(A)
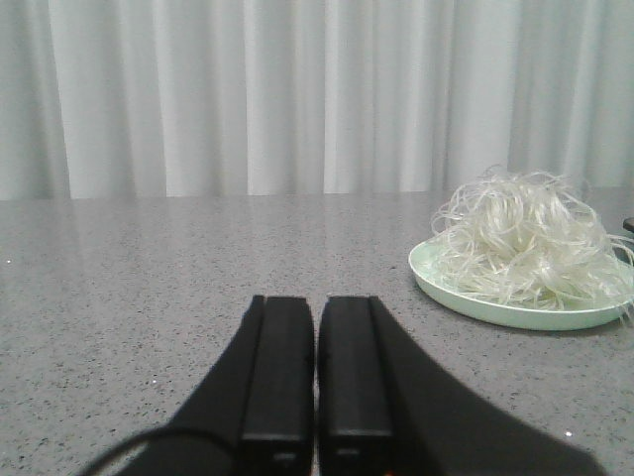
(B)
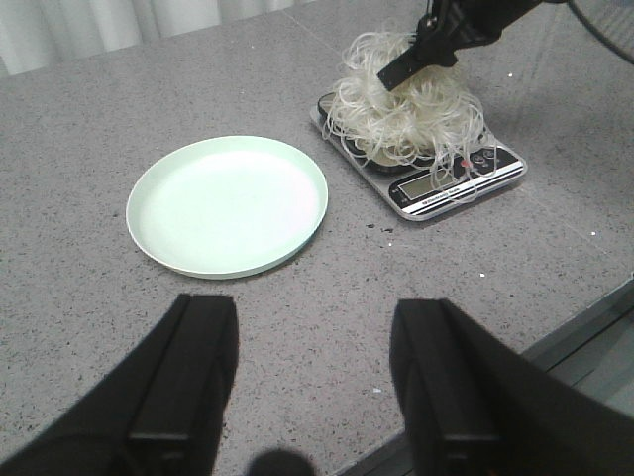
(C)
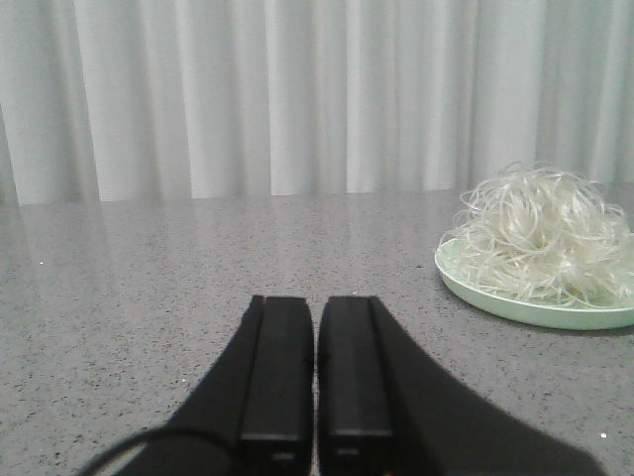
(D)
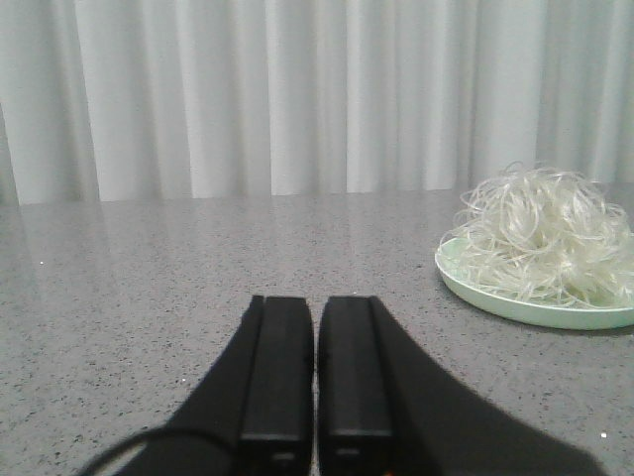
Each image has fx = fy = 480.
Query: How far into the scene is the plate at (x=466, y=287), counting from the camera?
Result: 37.5 cm.
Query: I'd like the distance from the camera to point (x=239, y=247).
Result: Somewhere near 55.5 cm.
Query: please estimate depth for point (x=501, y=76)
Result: Around 76.4 cm.
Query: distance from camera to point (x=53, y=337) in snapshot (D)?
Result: I'd estimate 36.6 cm.
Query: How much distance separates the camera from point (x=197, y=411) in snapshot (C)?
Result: The depth is 7.3 cm.
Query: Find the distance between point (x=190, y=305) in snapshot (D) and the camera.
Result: I'd estimate 41.0 cm.
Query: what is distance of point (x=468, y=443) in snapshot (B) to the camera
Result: Roughly 7.7 cm from the viewpoint.
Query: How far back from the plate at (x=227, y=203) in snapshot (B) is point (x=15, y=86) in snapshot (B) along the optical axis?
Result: It's 17.0 cm deeper.
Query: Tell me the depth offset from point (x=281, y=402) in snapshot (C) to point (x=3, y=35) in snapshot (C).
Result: By about 64.7 cm.
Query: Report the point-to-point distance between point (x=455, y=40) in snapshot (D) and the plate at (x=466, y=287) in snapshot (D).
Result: About 49.3 cm apart.
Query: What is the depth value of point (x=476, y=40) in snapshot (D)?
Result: The camera is 75.5 cm from point (x=476, y=40) in snapshot (D).
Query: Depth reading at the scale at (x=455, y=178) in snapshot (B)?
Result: I'd say 46.1 cm.
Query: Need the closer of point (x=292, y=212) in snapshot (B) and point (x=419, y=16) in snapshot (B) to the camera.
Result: Should be point (x=292, y=212) in snapshot (B).
